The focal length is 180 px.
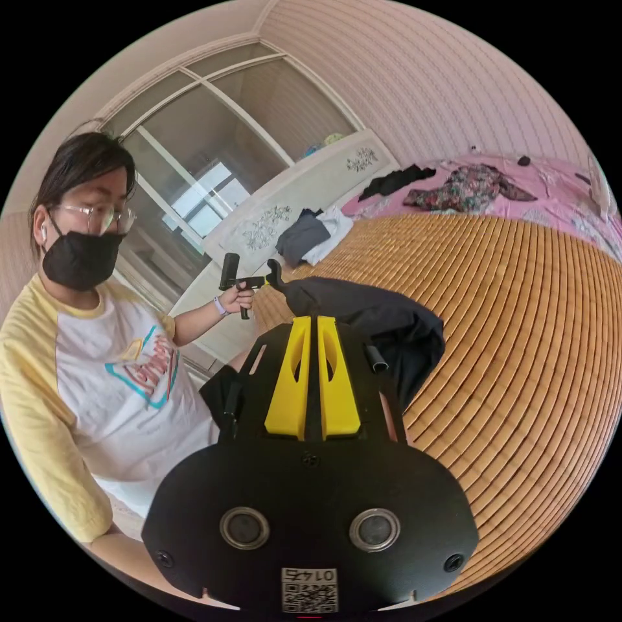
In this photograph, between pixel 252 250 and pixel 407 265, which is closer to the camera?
pixel 407 265

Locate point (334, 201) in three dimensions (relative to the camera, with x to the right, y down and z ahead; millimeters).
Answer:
(226, -980, 1376)

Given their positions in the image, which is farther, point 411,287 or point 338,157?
point 338,157

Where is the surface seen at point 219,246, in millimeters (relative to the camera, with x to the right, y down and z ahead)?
(-673, -532, 1237)

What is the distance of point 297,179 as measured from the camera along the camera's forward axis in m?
1.242

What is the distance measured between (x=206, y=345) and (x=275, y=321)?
114.2cm

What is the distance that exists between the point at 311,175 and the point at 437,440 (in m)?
1.742

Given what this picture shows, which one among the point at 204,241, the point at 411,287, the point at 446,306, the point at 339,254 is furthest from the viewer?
the point at 204,241

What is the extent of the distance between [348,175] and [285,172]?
1.875 ft

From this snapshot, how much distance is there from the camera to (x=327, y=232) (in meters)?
0.992

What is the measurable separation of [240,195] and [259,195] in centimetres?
18.9

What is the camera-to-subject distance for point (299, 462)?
1.70 inches

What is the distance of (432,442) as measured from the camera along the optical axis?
0.715 feet

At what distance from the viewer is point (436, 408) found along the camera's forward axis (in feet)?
0.825

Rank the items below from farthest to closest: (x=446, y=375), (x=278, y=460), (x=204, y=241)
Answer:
(x=204, y=241) > (x=446, y=375) > (x=278, y=460)

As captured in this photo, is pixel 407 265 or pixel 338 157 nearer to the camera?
pixel 407 265

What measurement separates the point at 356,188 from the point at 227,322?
5.659 ft

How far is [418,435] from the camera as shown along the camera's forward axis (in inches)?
9.51

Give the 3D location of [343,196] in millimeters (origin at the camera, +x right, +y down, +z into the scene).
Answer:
(304, -1046, 1380)

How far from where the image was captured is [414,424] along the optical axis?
0.260m

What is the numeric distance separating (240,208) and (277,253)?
0.469 metres

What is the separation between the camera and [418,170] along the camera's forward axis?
3.266 ft

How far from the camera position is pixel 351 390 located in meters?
0.070
